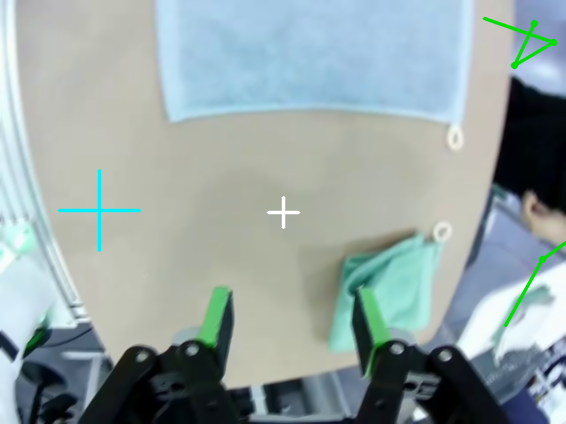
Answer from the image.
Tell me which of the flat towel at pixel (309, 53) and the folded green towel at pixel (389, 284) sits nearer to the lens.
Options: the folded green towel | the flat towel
the flat towel
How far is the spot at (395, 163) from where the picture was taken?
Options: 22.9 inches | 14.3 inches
14.3 inches
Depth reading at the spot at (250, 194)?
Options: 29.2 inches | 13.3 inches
13.3 inches
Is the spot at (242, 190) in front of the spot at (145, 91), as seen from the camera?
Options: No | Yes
No
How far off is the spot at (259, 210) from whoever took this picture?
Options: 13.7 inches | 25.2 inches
13.7 inches
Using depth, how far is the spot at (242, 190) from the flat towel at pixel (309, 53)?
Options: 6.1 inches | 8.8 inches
6.1 inches
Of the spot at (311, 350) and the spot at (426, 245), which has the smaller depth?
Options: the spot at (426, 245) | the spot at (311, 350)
the spot at (426, 245)
